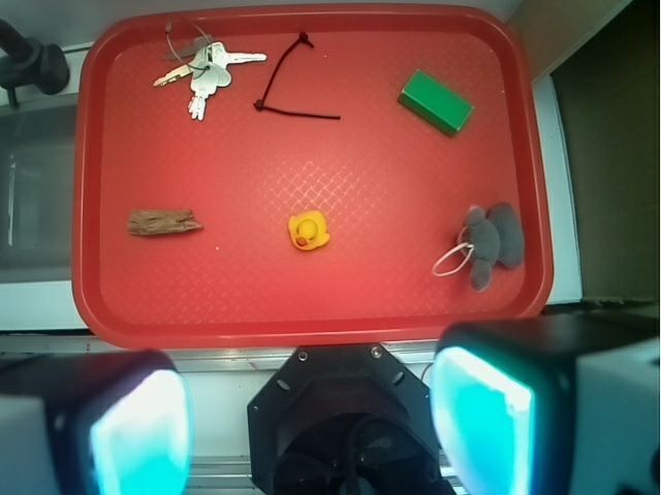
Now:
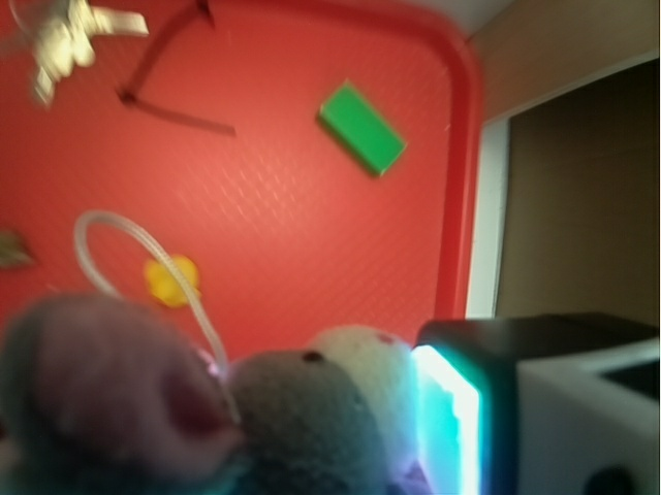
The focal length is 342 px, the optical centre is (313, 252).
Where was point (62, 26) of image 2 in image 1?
[207, 63]
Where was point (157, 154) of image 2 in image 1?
[285, 141]
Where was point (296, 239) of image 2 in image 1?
[398, 192]
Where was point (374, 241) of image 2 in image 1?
[461, 187]
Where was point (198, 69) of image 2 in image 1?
[307, 78]
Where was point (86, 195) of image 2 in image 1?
[237, 177]
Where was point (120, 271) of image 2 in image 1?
[267, 230]
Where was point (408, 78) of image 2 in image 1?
[464, 60]
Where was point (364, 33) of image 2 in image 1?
[423, 33]
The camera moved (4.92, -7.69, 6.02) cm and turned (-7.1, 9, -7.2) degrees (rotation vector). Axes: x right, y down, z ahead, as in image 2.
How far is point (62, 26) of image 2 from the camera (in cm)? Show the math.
Same point in image 1: (207, 63)
Lens distortion: too large to triangulate
Estimated depth: about 20.8 cm
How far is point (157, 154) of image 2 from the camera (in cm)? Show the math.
Same point in image 1: (285, 141)
Lens distortion: small
With the camera's turn undone = (285, 141) rotated by (7.1, -9, 7.2) degrees = (245, 82)
Disparity in x = 245 - 157 = 88 px
Pixels from centre = 245 - 313 = -68 px
Depth = (focal length * move right - pixels from centre * move ahead) / disparity = (342 * 4.92 - (-68) * 6.02) / 88 = (1682.64 - (-409.36)) / 88 = 2092 / 88 = 23.8 cm
